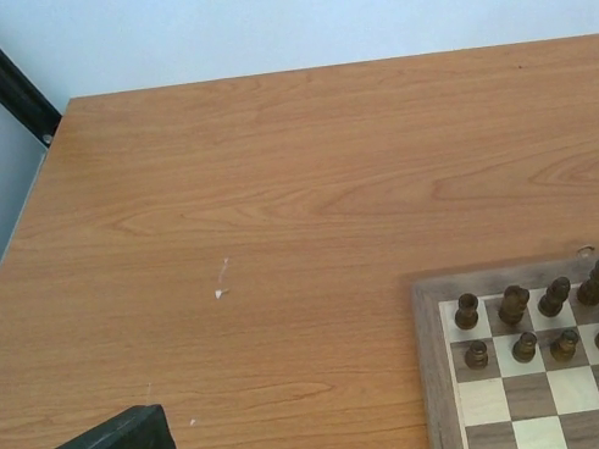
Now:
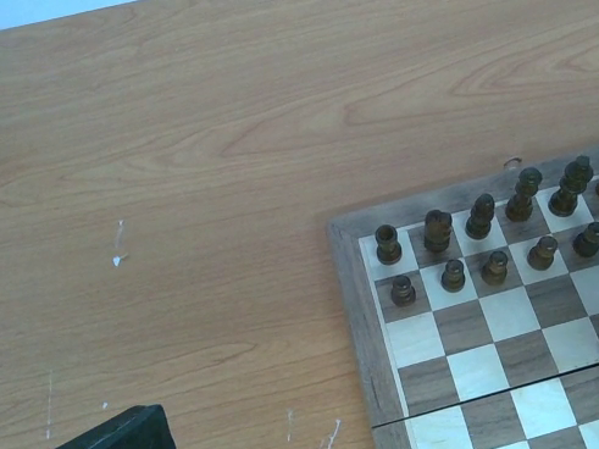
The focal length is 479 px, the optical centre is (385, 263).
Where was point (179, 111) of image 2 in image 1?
[287, 170]
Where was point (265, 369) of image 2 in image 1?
[339, 410]
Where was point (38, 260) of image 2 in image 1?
[151, 284]
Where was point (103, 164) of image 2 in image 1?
[216, 207]
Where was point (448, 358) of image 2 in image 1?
[513, 423]
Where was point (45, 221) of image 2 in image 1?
[162, 251]
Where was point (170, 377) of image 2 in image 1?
[252, 405]
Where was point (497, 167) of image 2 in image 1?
[569, 252]
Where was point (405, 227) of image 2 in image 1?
[483, 297]
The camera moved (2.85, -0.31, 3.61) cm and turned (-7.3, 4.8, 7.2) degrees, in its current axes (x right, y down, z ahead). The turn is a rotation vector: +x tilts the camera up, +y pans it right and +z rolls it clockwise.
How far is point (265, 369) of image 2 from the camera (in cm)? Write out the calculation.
Same point in image 1: (339, 410)
Lens distortion: small
With the camera's turn undone = (339, 410) rotated by (7.3, -4.8, -7.2) degrees = (315, 354)
Shift in x = 315 - 265 = 50 px
Pixels from centre = 315 - 385 = -70 px
Depth = (focal length * move right - pixels from centre * move ahead) / shift = (479 * 2.85 - (-70) * 3.61) / 50 = (1365.15 - (-252.7)) / 50 = 1617.85 / 50 = 32.4 cm
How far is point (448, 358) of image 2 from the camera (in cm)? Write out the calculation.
Same point in image 1: (513, 423)
Lens distortion: small
With the camera's turn undone = (513, 423) rotated by (7.3, -4.8, -7.2) degrees = (482, 342)
Shift in x = 482 - 448 = 34 px
Pixels from centre = 482 - 385 = 97 px
Depth = (focal length * move right - pixels from centre * move ahead) / shift = (479 * 2.85 - 97 * 3.61) / 34 = (1365.15 - 350.17) / 34 = 1014.98 / 34 = 29.9 cm
